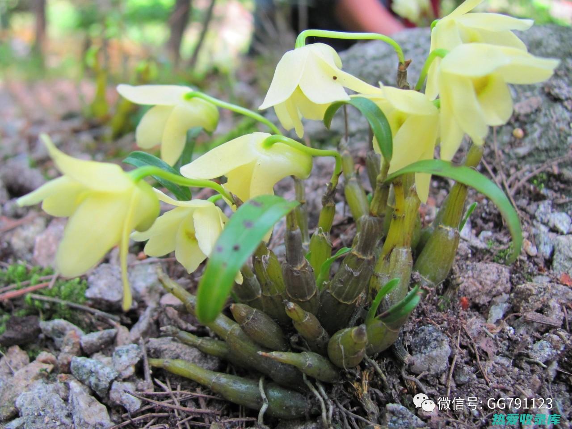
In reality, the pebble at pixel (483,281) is 13 mm wide.
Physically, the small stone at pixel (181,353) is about 23 mm in length.
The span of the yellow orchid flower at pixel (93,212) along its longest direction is 42 mm.
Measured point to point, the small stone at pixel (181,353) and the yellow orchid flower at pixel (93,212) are 70 mm apart.
